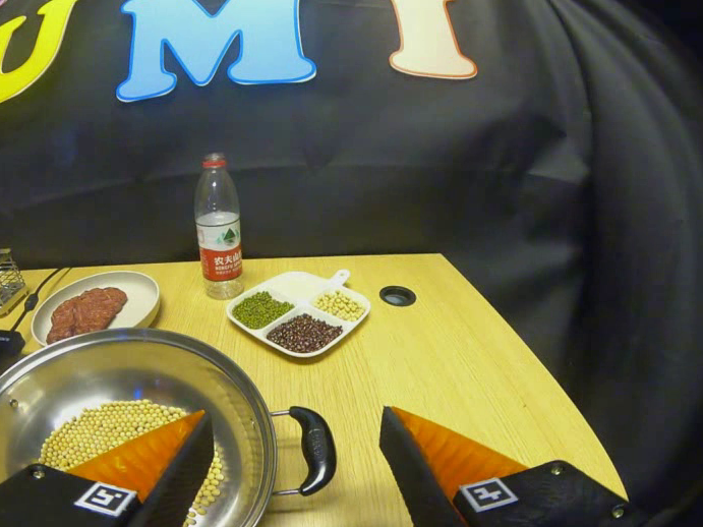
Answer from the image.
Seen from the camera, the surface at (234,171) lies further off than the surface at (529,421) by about 23.6 centimeters.
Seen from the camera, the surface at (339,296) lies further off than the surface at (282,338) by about 8.6 centimeters.
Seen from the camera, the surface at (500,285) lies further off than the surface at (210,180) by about 24.9 centimeters.
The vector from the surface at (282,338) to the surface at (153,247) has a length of 35.5 centimeters.
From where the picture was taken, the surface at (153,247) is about 51.3 centimeters away.
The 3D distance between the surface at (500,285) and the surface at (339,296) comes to 37.9 centimeters.
